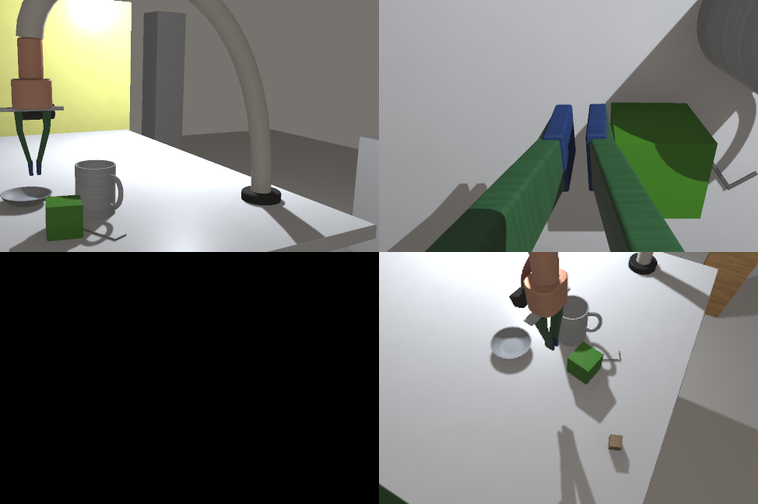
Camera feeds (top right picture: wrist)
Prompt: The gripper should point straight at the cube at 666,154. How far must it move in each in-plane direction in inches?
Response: right by 1.8 inches, down by 1.5 inches

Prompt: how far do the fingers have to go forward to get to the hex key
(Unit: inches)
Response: 3.8 inches

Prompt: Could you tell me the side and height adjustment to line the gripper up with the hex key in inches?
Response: right by 5.0 inches, down by 4.3 inches

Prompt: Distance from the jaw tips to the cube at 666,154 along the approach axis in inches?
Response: 1.4 inches

